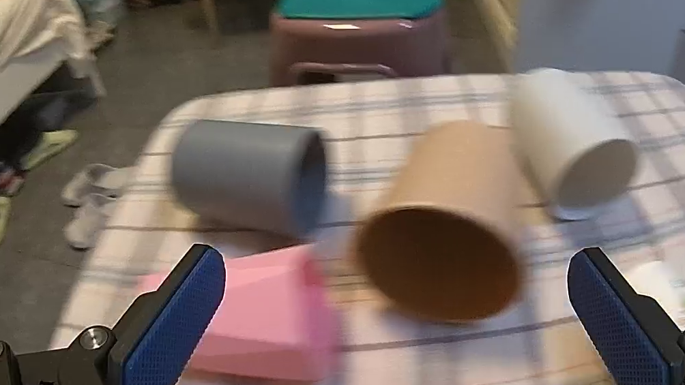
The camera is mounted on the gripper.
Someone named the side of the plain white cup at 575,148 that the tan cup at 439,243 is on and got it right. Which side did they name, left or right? left
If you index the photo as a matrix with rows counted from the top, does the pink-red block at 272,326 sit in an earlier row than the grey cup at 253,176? no
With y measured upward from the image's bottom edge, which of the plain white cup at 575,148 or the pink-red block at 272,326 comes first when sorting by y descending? the plain white cup
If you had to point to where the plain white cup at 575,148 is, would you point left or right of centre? right
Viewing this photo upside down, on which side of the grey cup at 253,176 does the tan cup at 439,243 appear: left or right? left
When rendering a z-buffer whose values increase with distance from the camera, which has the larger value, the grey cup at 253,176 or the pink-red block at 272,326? the grey cup
